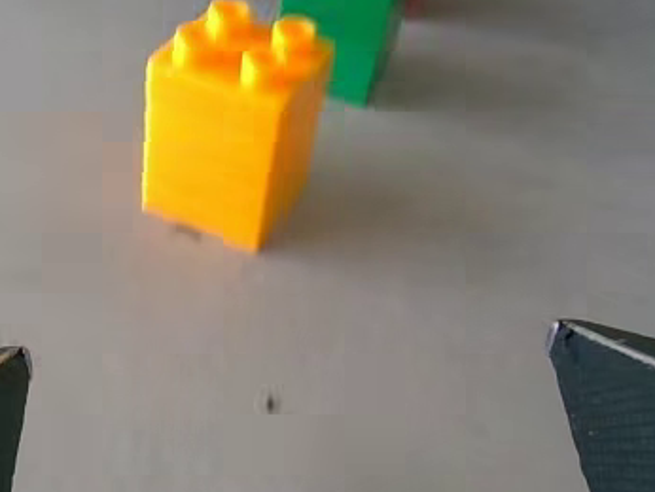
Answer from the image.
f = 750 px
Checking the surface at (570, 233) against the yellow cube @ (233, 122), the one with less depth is the yellow cube @ (233, 122).
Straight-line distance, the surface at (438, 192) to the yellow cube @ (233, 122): 6 centimeters.
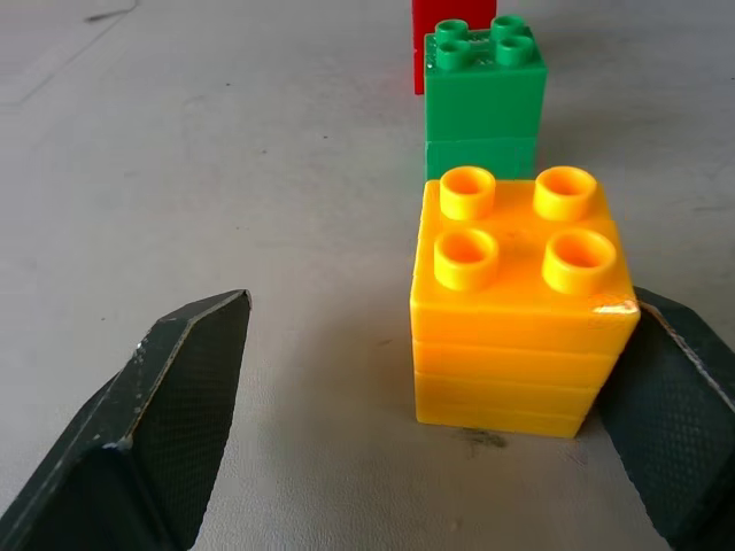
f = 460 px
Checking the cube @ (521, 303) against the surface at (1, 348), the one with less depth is the cube @ (521, 303).
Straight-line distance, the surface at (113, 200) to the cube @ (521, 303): 14 centimeters.
